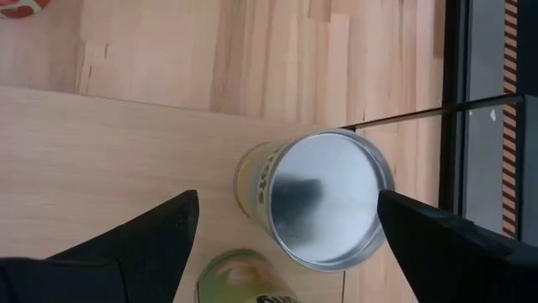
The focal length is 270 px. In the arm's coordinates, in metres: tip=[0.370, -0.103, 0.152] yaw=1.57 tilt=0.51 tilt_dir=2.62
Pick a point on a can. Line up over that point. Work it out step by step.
Can: pixel (311, 179)
Where the gripper would land: (280, 196)
Offset right in the image ≈ 0.015 m
Offset up in the image ≈ 0.007 m
Image right, in the arm's axes = (cos(yaw), sin(yaw)) = (cos(1.57), sin(1.57)) = (0.001, 1.000)
Image up, in the arm's axes = (-sin(yaw), cos(yaw)) = (-1.000, 0.001)
Move = offset right × image right + offset up × image up = 0.015 × (0.001, 1.000) + 0.007 × (-1.000, 0.001) = (-0.007, 0.015) m
Goal = tip + move = (0.370, -0.103) + (-0.007, 0.015) = (0.363, -0.088) m
Distance to move = √((-0.007)² + 0.015²) = 0.017 m
Already lined up (within 0.02 m)? 0.017 < 0.02, so yes
